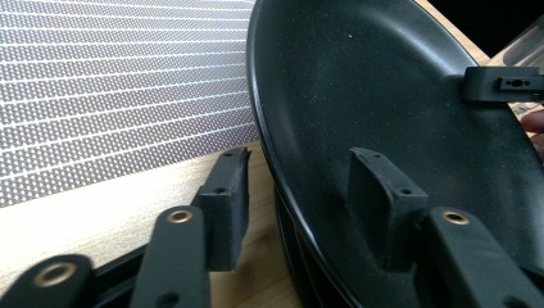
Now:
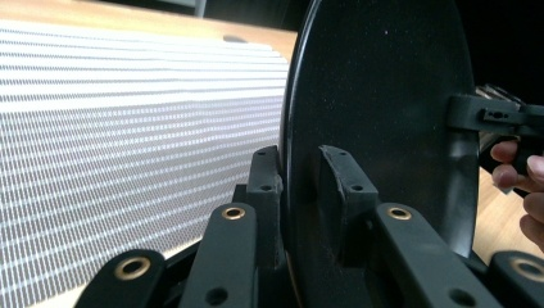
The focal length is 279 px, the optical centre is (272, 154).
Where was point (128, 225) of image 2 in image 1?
[182, 117]
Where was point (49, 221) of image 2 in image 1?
[98, 102]
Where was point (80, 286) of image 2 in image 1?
[138, 172]
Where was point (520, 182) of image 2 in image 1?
out of view
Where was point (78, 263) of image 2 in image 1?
[134, 149]
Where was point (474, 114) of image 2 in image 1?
moved
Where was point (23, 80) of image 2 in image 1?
out of view
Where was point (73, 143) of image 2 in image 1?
[114, 23]
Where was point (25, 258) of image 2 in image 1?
[78, 136]
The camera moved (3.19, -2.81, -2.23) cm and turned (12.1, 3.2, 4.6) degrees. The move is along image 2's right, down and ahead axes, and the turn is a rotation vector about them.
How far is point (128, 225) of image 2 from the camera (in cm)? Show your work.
Match in image 1: (182, 117)
Lens distortion: small
With the camera's turn undone = (182, 117) rotated by (-12.1, -3.2, -4.6) degrees = (164, 184)
Parallax in y = 184 - 225 = -41 px
Pixels from centre = 184 - 154 = 30 px
Depth = (focal length × move down - pixels from centre × move ahead) / parallax = (279 × (-2.81) - 30 × (-2.23)) / (-41) = (-783.99 - (-66.9)) / (-41) = -717.09 / (-41) = 17.5 cm
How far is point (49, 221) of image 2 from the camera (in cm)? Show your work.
Match in image 1: (98, 102)
Lens distortion: small
With the camera's turn undone = (98, 102) rotated by (-12.1, -3.2, -4.6) degrees = (76, 176)
Parallax in y = 176 - 221 = -45 px
Pixels from centre = 176 - 154 = 22 px
Depth = (focal length × move down - pixels from centre × move ahead) / parallax = (279 × (-2.81) - 22 × (-2.23)) / (-45) = (-783.99 - (-49.06)) / (-45) = -734.93 / (-45) = 16.3 cm
